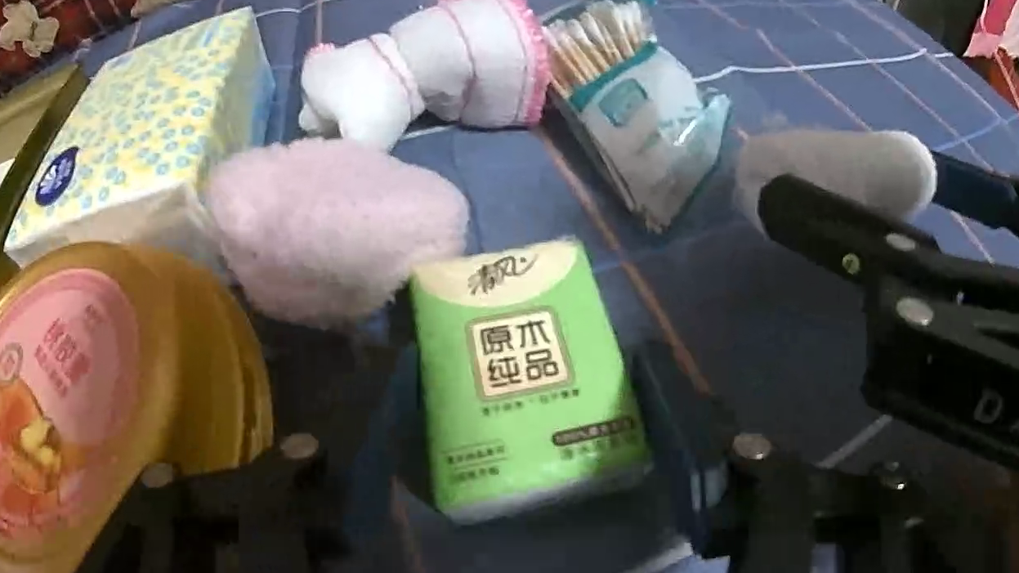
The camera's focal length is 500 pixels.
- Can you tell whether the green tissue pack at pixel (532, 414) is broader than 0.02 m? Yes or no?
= yes
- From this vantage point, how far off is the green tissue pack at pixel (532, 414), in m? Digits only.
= 0.102
